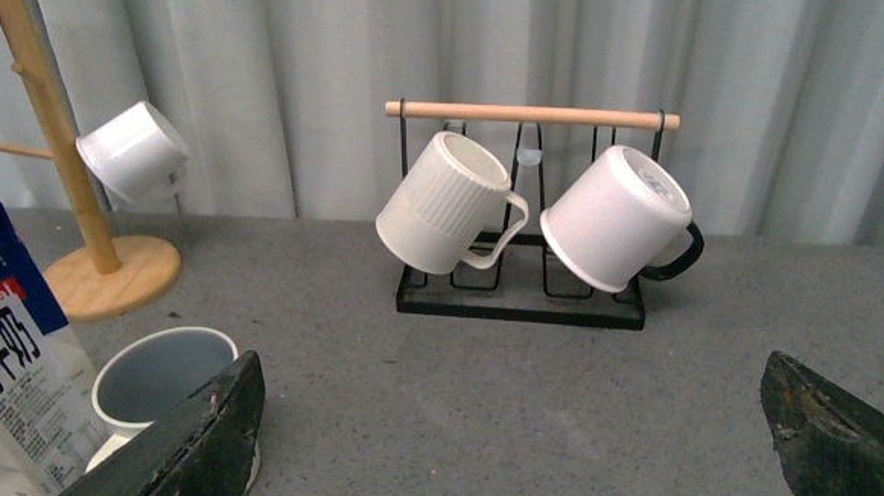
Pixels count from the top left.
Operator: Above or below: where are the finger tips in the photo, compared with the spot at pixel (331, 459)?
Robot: above
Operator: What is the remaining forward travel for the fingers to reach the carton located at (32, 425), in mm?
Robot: 160 mm
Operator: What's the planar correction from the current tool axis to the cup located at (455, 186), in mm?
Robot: left 6 mm, down 136 mm
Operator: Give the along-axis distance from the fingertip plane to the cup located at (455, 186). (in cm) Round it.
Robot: 35 cm
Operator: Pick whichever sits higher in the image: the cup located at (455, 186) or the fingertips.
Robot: the cup located at (455, 186)
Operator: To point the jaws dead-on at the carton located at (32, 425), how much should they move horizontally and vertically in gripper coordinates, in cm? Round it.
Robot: left 24 cm, down 19 cm
